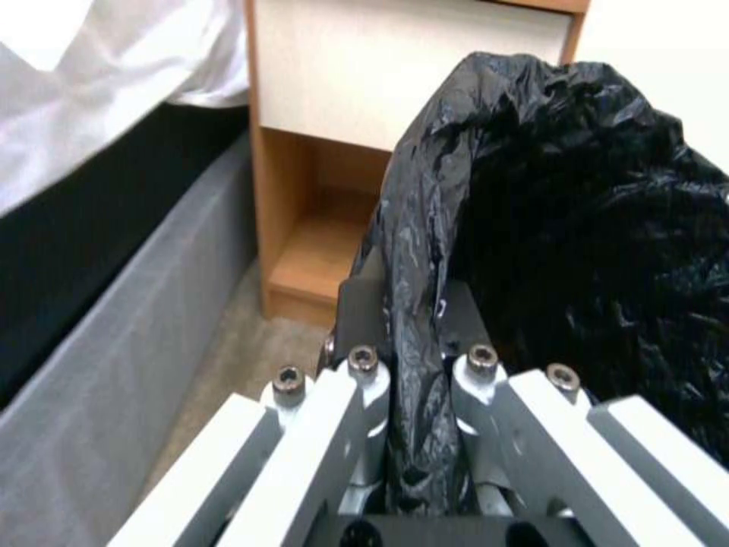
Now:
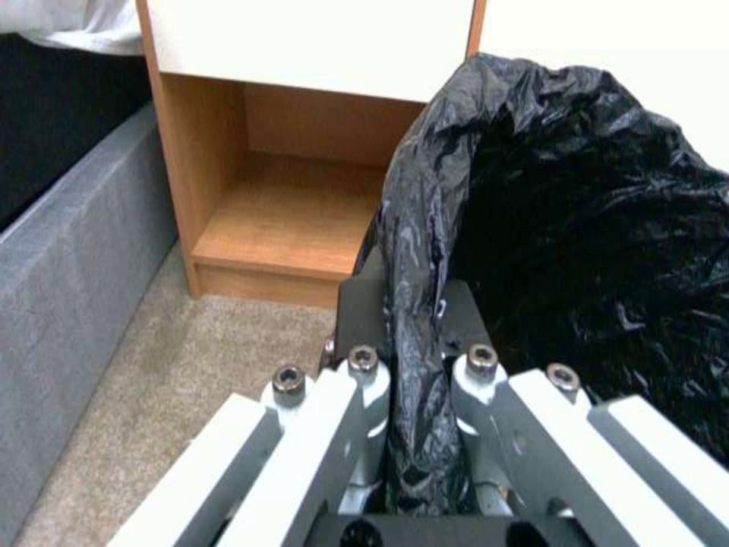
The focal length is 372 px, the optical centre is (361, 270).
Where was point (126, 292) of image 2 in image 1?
[212, 310]
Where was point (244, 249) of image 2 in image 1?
[314, 281]
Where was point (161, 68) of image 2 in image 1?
[261, 122]
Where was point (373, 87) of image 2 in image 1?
hidden
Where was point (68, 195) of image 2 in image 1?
[179, 227]
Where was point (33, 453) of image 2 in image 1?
[144, 448]
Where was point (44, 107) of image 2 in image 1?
[167, 153]
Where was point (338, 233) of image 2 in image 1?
hidden
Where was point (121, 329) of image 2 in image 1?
[206, 343]
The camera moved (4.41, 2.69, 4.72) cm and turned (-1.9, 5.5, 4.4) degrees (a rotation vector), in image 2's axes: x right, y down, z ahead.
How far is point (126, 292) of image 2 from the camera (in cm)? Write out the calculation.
In image 1: (212, 310)
Lens distortion: small, but non-square pixels can throw off triangulation
Estimated depth ≈ 54.2 cm
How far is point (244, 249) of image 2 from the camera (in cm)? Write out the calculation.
In image 1: (314, 281)
Lens distortion: small
With the camera's turn undone = (314, 281) rotated by (1.9, -5.5, -4.4) degrees = (278, 274)
Disparity in x = 278 - 244 = 34 px
Pixels from centre = 278 - 361 = -83 px
Depth = (focal length · move right - pixels from centre · move ahead) / disparity = (372 · 4.41 - (-83) · 4.72) / 34 = (1640.52 - (-391.76)) / 34 = 2032.28 / 34 = 59.8 cm
